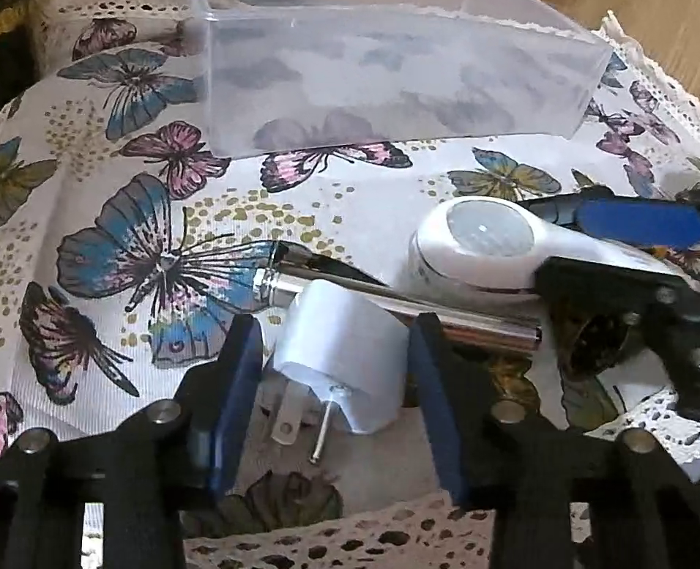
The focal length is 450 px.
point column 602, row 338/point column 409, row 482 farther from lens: Point column 602, row 338.
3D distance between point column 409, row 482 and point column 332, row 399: 3.8 cm.
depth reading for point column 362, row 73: 18.9 cm.
